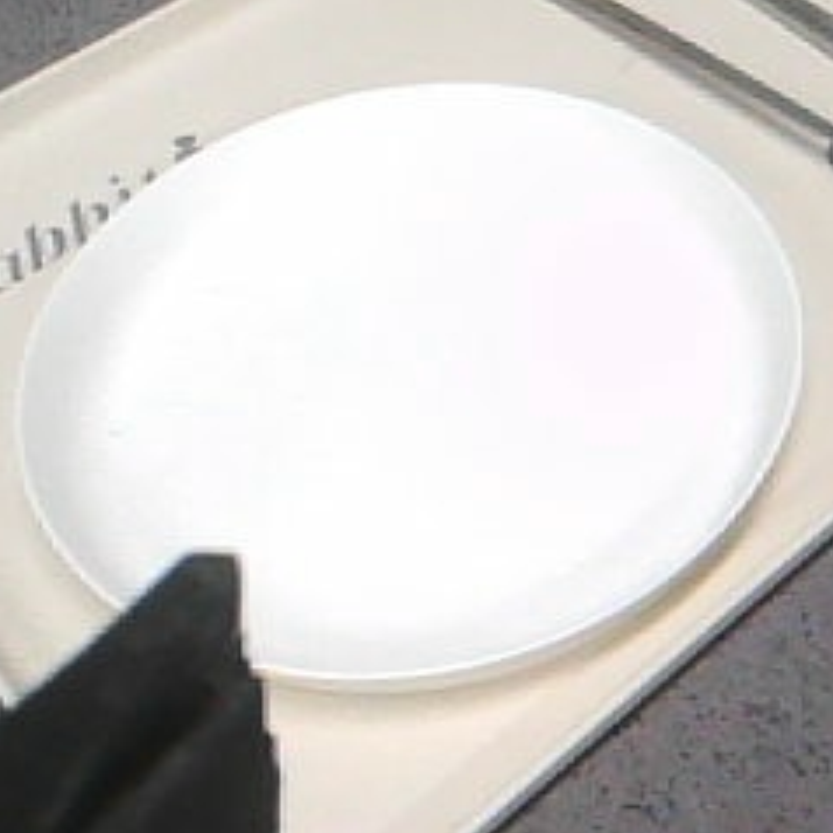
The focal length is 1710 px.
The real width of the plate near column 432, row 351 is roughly eighteen centimetres.
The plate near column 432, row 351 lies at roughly forty-two centimetres from the camera.
